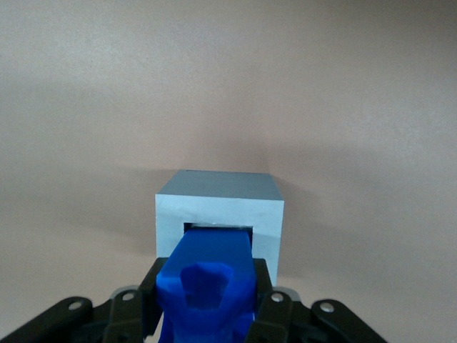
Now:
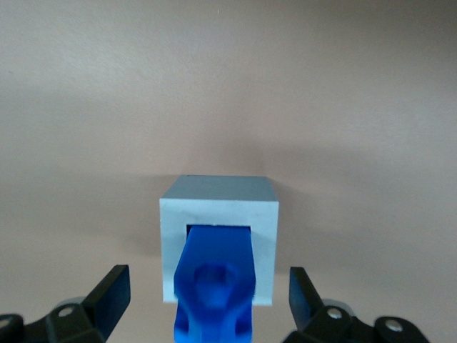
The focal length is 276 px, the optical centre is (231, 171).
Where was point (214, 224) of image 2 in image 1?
[214, 223]
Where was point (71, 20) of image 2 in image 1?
[64, 0]
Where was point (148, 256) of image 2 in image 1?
[143, 254]
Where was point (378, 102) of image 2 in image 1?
[391, 97]
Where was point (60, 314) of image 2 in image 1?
on the gripper
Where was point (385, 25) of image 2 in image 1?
[401, 14]
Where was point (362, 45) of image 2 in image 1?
[376, 35]
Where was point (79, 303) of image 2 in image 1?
on the gripper
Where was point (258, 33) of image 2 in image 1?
[265, 20]
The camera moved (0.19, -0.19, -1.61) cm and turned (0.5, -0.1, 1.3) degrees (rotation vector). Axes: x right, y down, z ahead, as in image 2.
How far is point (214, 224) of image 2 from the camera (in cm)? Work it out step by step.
In image 1: (214, 223)
Lens distortion: small
Corrected for the turn = (214, 223) rotated by (-0.5, 0.1, -1.3) degrees = (216, 226)
Disparity in x = 216 − 214 = 2 px, too small to triangulate
Depth by eye ≈ 21.5 cm
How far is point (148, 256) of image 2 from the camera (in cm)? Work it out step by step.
In image 1: (143, 254)
Lens distortion: small
Corrected for the turn = (143, 254) rotated by (-0.5, 0.1, -1.3) degrees = (145, 259)
Disparity in x = 145 − 148 = -3 px, too small to triangulate
Depth by eye ≈ 30.6 cm
